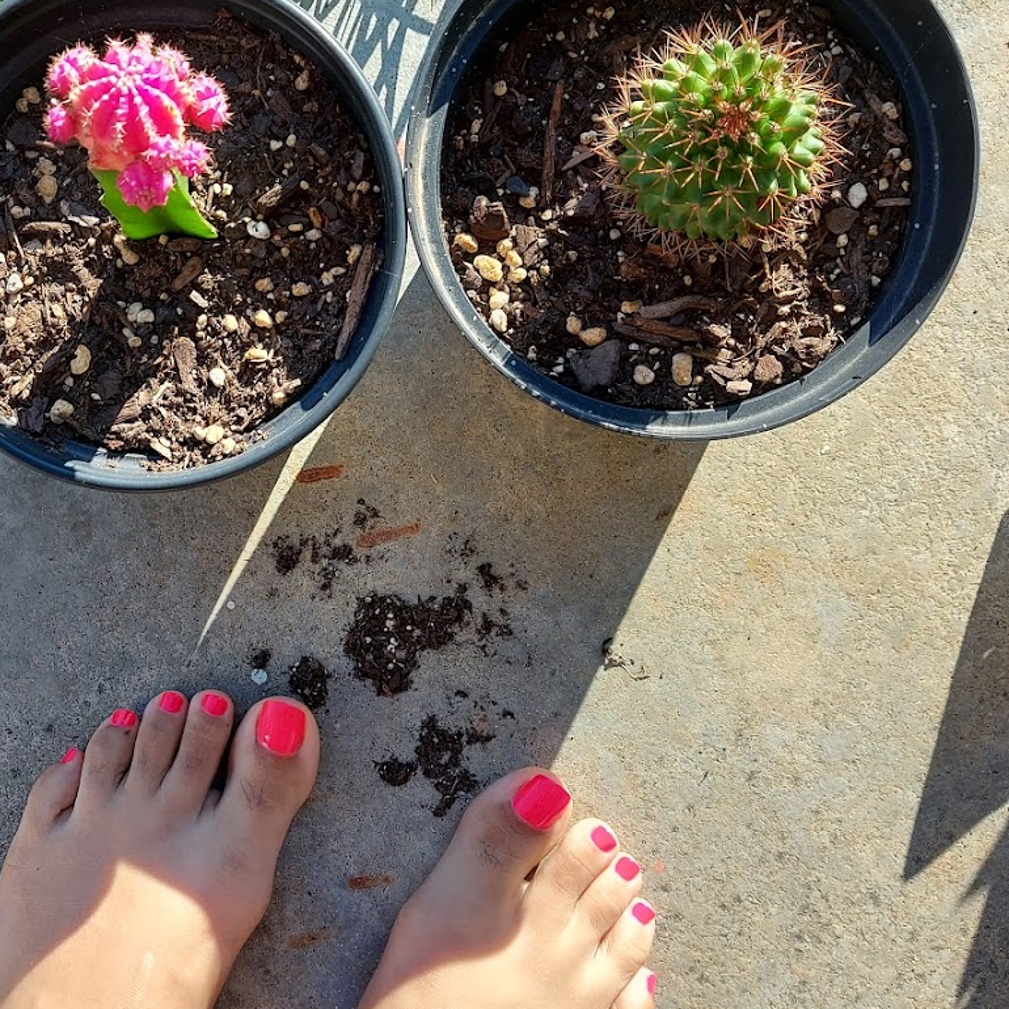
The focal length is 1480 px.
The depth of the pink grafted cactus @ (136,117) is 43.3 cm.
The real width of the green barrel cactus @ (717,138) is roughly 7.2 cm.
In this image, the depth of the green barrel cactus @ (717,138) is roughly 44.3 cm.
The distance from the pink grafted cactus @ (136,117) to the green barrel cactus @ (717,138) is 17.3 cm.
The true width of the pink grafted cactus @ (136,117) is 5.6 cm.
